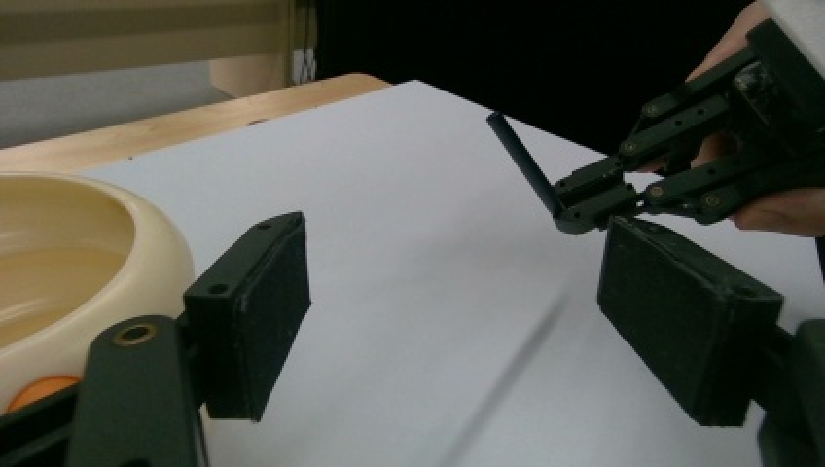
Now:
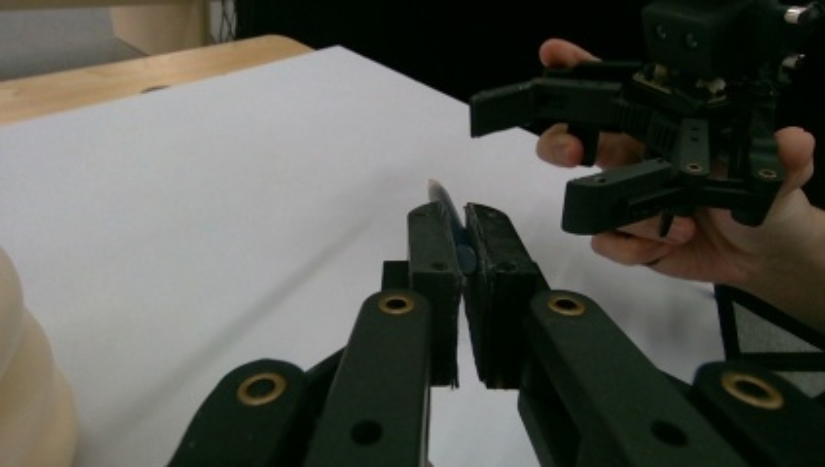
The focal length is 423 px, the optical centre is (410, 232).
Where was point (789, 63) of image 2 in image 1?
out of view
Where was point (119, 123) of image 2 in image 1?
[232, 150]
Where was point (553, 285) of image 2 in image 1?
hidden
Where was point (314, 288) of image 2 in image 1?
[404, 296]
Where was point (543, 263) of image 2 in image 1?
hidden
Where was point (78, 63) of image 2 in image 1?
[181, 109]
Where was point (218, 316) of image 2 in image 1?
[320, 316]
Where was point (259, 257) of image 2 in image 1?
[353, 266]
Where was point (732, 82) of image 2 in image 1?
out of view
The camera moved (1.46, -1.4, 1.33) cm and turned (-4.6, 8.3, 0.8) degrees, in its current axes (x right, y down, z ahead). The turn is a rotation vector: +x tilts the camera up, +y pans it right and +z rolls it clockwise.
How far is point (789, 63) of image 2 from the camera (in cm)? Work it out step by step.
Same point in image 1: out of view, so can't triangulate
Estimated depth ≈ 16.4 cm
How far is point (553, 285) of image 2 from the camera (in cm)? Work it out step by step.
Same point in image 1: hidden, so can't triangulate
Estimated depth ≈ 30.2 cm
